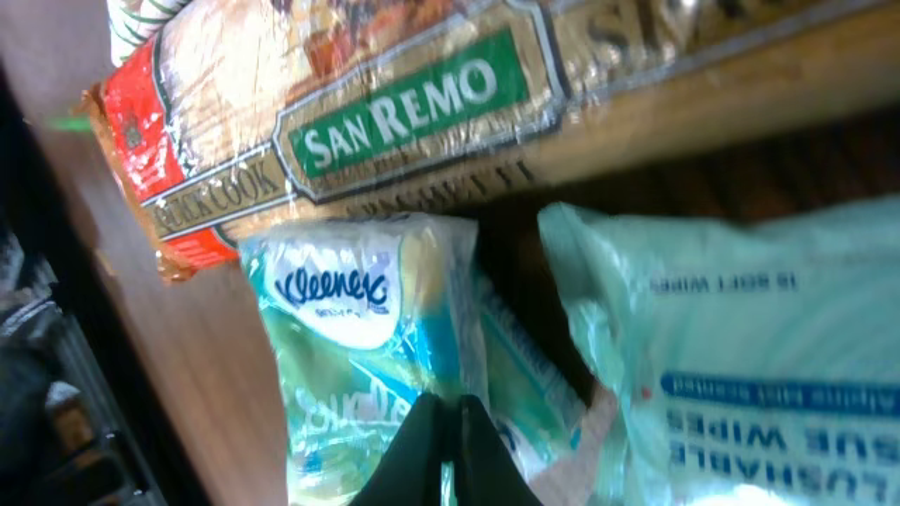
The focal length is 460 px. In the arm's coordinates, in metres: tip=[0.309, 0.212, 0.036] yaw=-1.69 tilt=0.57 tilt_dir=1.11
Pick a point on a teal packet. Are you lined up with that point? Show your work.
Teal packet: at (360, 283)
Going straight down, the gripper lands at: (482, 383)
Error right in the image ≈ -0.018 m
Error up in the image ≈ 0.028 m
Image right, in the arm's axes = (cos(yaw), sin(yaw)) = (cos(-1.69), sin(-1.69)) = (-0.119, -0.993)
Image up, in the arm's axes = (-sin(yaw), cos(yaw)) = (0.993, -0.119)
Move = error right * image right + error up * image up = -0.018 * (-0.119, -0.993) + 0.028 * (0.993, -0.119) = (0.030, 0.015) m
Goal = tip + move = (0.309, 0.212) + (0.030, 0.015) = (0.339, 0.227) m
Distance to move = sqrt(0.030^2 + 0.015^2) = 0.034 m
Lined up (within 0.02 m)? 0.034 >= 0.02, so no
